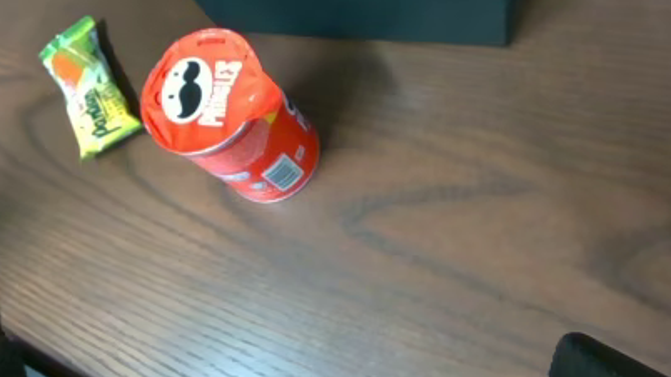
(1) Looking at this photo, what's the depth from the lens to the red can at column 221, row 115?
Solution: 0.272 m.
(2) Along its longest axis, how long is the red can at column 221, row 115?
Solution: 0.113 m.
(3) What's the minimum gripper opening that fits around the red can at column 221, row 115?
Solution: 0.057 m.
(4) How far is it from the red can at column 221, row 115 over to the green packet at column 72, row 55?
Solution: 0.226 m.
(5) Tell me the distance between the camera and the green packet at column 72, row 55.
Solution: 0.437 m.
